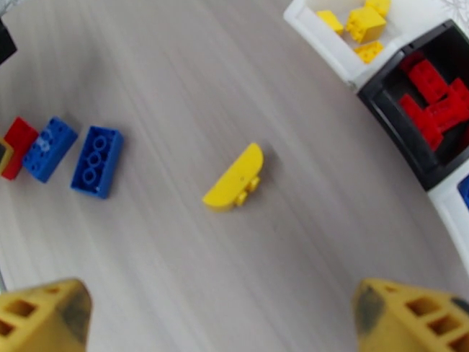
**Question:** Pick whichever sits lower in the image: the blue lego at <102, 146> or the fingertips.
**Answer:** The fingertips are lower in the image.

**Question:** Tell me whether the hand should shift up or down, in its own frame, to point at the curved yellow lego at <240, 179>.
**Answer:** Move down.

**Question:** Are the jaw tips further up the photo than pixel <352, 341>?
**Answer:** Yes.

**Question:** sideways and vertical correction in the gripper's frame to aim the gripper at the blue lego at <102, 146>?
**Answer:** The gripper should go 12.0 centimetres to the left and 3.6 centimetres down.

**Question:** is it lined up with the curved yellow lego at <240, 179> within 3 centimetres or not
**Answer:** No

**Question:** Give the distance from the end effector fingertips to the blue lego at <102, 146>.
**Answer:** Around 22.7 centimetres, I'd say.

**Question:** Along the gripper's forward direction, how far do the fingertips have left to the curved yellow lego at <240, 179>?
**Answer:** It's 14.6 centimetres.

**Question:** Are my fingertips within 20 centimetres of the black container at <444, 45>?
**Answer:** No

